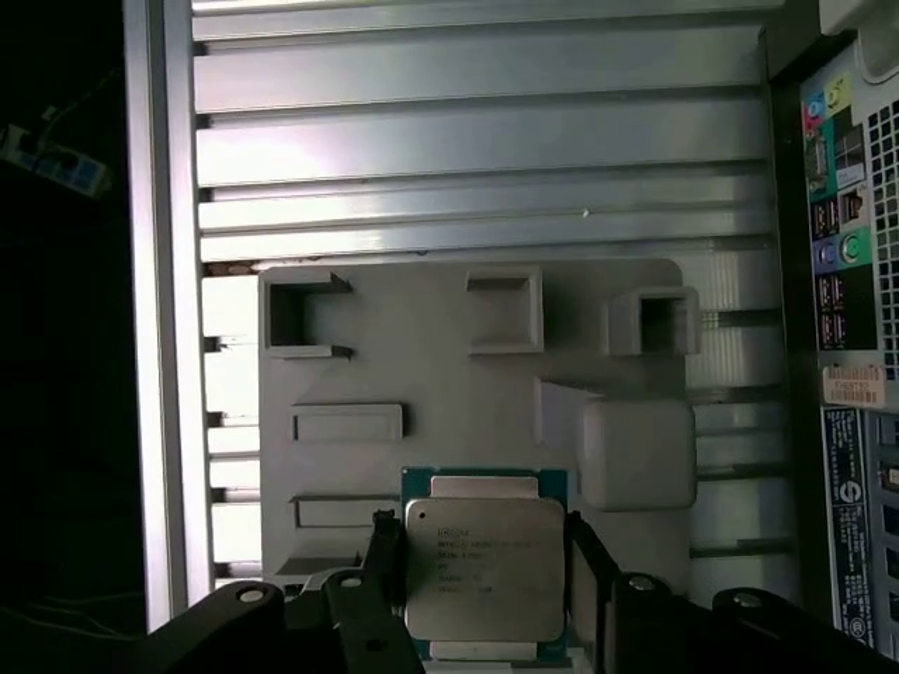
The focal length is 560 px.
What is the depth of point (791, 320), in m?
0.27
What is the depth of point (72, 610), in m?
1.13
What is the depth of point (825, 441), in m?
0.27
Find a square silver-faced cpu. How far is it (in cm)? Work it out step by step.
Position in the image: (485, 582)
Endpoints: (484, 477), (486, 641)
Size in the image = √((486 - 484)² + (641 - 477)²) = 164 px
Real size ≈ 4.3 cm
Distance from the camera = focal length × real size / size in the image = 560 × 4.3 / 164 = 14.7 cm
